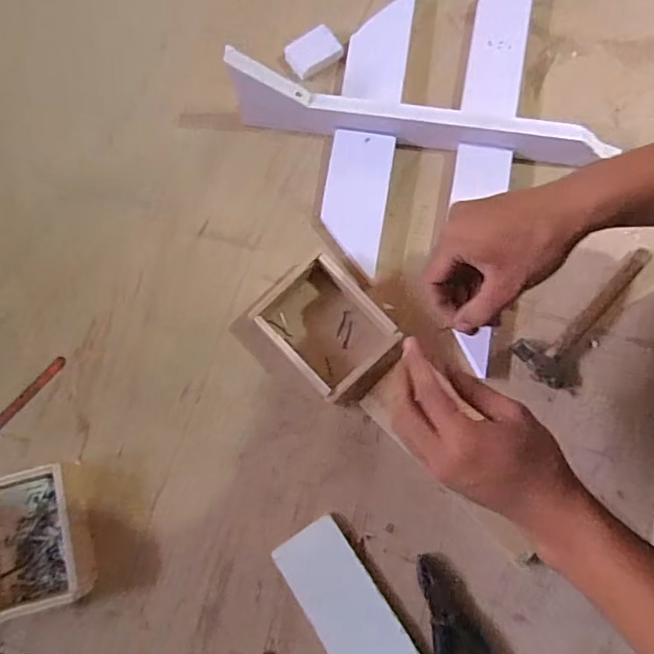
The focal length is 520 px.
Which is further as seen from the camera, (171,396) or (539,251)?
(171,396)

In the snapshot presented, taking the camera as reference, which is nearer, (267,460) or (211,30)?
(267,460)

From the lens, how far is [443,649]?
20.23 inches

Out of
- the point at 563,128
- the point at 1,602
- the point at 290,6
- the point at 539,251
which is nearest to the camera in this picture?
the point at 539,251

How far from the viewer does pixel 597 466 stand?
54.2cm

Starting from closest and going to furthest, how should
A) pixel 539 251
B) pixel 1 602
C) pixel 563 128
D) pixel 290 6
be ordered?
pixel 539 251, pixel 1 602, pixel 563 128, pixel 290 6

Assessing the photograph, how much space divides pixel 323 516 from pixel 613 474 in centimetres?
30.3

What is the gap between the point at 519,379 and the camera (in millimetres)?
568

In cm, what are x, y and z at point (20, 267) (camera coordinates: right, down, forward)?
(-35.5, -6.9, 60.7)

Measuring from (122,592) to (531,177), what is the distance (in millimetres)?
625

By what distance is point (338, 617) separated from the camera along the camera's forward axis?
51.0cm

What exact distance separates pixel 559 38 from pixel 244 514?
2.195 feet

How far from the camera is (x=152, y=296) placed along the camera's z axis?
1.967 ft

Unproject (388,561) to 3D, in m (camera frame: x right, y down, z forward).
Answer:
(0.063, 0.239, 0.535)

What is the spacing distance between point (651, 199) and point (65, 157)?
2.088 feet

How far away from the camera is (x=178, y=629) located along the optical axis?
48.9 cm

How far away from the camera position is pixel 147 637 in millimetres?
489

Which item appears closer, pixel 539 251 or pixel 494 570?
pixel 539 251

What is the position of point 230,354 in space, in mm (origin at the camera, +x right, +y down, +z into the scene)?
(-108, 31, 583)

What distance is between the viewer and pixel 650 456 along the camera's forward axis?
0.54 metres

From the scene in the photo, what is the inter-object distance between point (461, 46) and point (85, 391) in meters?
0.61

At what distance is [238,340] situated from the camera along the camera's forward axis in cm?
58.9

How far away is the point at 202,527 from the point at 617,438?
43.7 centimetres
